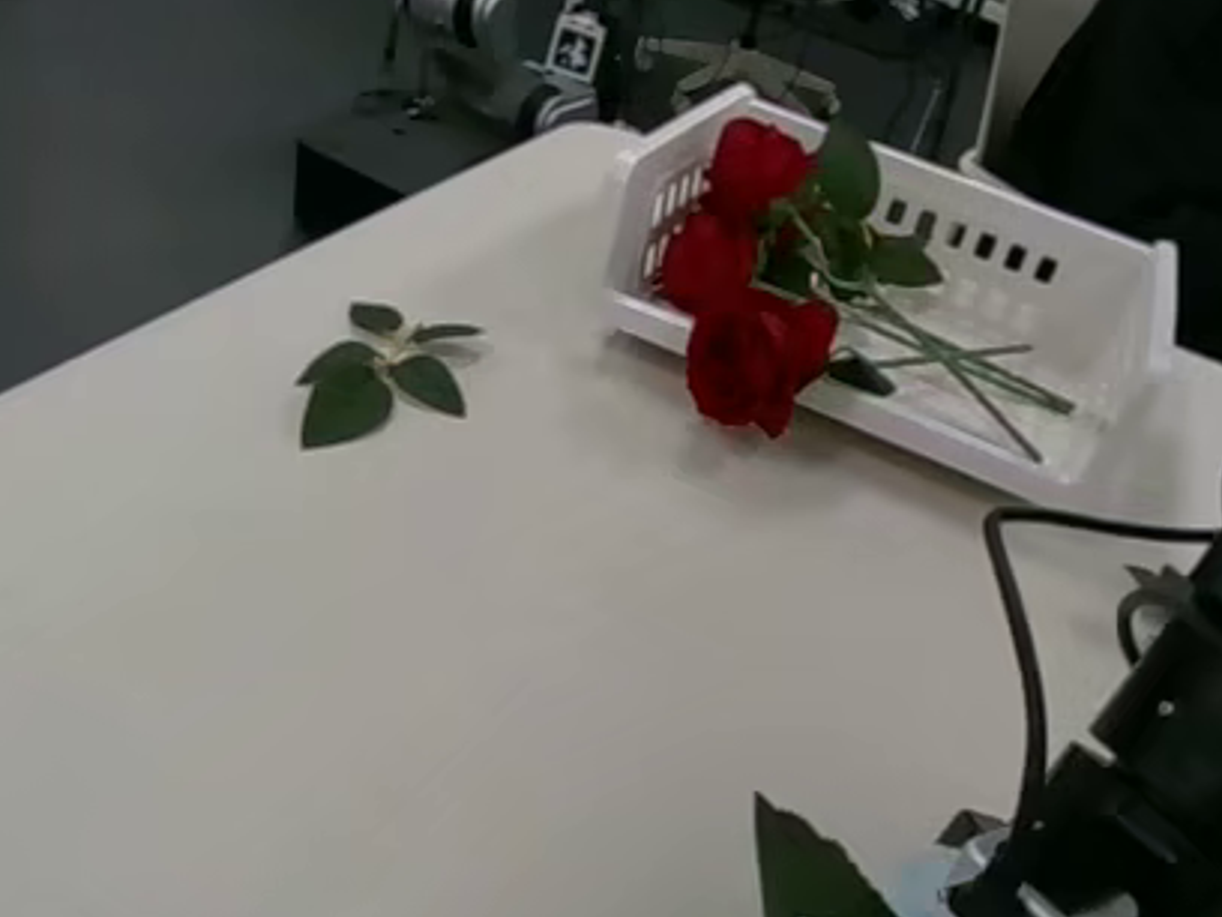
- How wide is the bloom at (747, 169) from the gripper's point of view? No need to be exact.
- ~6 centimeters
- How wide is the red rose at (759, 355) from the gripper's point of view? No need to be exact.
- ~8 centimeters
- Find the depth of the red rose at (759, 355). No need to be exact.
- ~68 centimeters
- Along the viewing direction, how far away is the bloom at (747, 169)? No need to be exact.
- ~80 centimeters
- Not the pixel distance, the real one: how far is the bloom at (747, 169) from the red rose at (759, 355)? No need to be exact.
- ~18 centimeters
